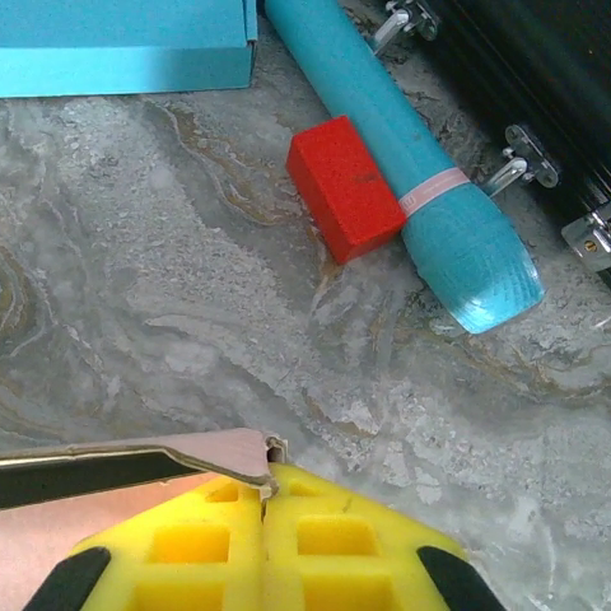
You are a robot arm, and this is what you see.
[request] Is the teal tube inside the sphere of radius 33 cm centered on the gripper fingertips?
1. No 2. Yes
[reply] 2
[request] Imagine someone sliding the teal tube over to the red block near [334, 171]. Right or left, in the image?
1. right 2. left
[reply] 2
